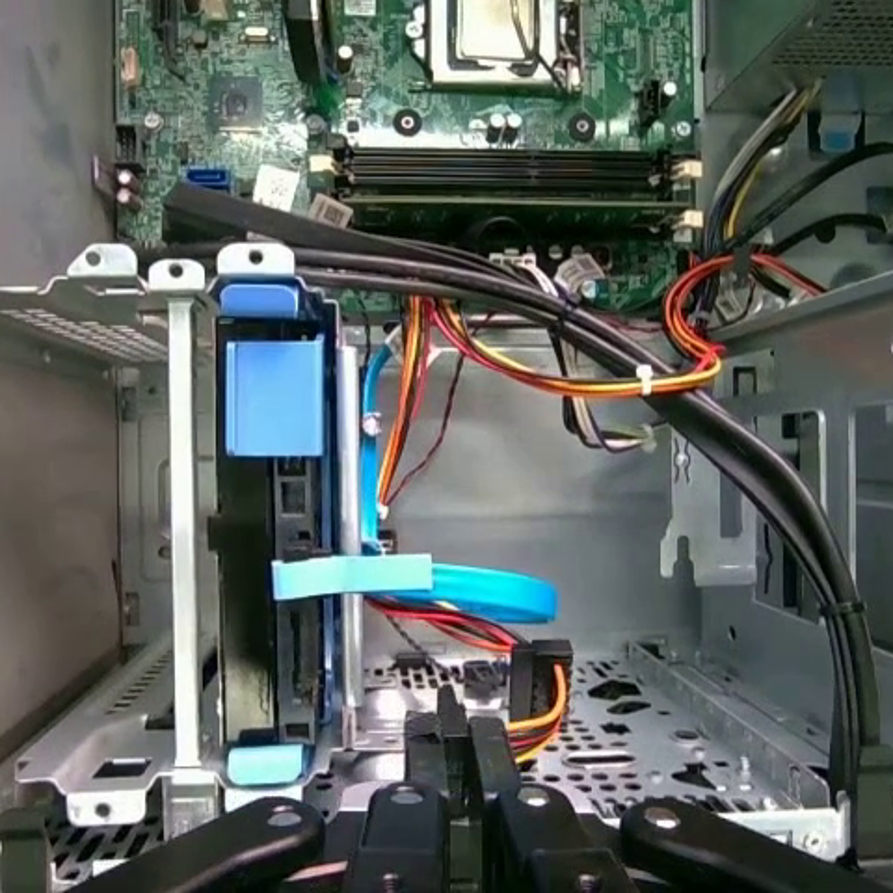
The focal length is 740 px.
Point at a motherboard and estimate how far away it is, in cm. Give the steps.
Location: (477, 125)
Edges: (116, 156), (693, 156)
Size in the image = 693 - 116 = 577 px
Real size ~ 23.8 cm
Distance = focal length * real size / size in the image = 740 * 23.8 / 577 = 30.5 cm
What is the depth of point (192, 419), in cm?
17.0
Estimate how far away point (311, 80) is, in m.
0.289
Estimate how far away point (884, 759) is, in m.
0.164
